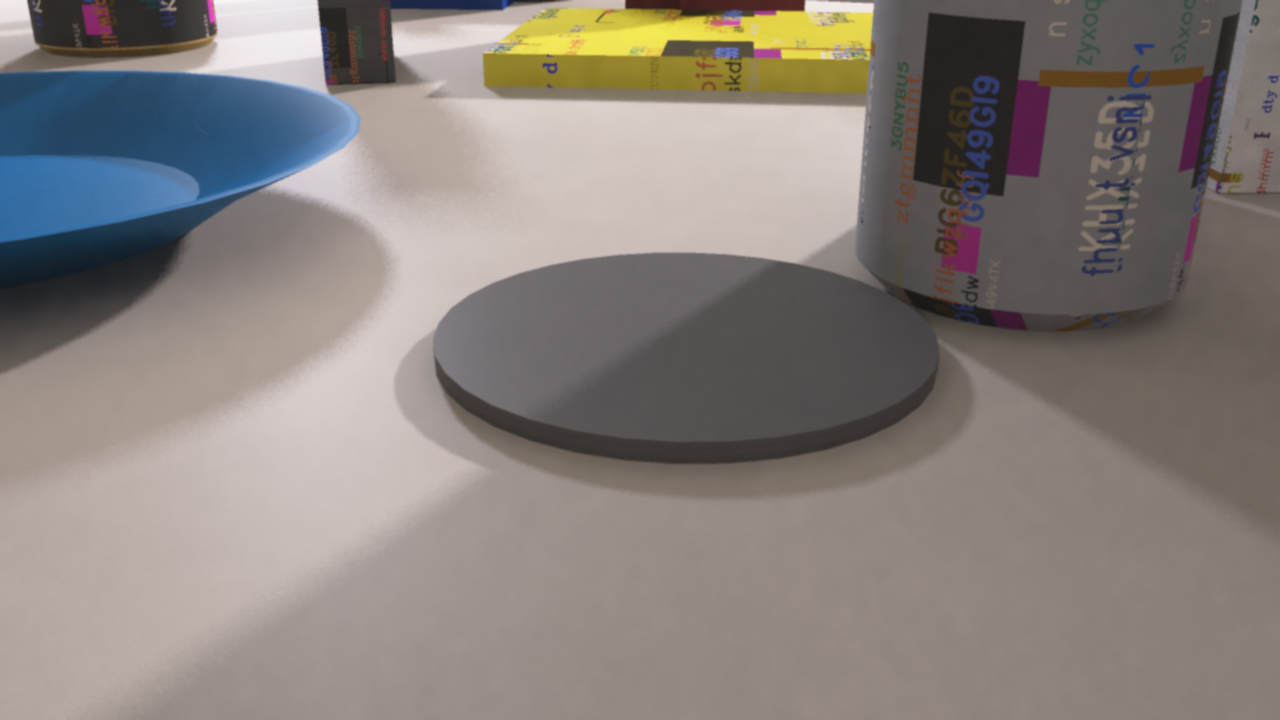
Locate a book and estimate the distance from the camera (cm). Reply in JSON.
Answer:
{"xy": [685, 51], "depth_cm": 50.1}

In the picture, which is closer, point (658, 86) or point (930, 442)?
point (930, 442)

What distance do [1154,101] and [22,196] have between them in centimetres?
28.2

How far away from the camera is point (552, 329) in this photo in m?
0.235

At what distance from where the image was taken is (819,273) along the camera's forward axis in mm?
267

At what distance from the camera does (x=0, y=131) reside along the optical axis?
1.231ft

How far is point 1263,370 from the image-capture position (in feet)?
0.748

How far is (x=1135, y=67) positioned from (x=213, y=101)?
0.280 m

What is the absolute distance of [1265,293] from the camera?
268mm

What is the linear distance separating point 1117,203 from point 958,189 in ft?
0.098

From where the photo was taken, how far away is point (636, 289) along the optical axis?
0.257 m

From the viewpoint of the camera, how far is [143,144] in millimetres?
369

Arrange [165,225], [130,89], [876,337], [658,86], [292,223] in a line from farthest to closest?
[658,86]
[130,89]
[292,223]
[165,225]
[876,337]

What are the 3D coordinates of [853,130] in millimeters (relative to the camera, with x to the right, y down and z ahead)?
(75, -81, 423)

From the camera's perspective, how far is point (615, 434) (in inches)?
7.60

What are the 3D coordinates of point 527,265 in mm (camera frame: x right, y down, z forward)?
(-27, -22, 284)

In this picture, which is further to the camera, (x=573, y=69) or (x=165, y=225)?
(x=573, y=69)

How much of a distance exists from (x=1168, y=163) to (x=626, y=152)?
0.640ft
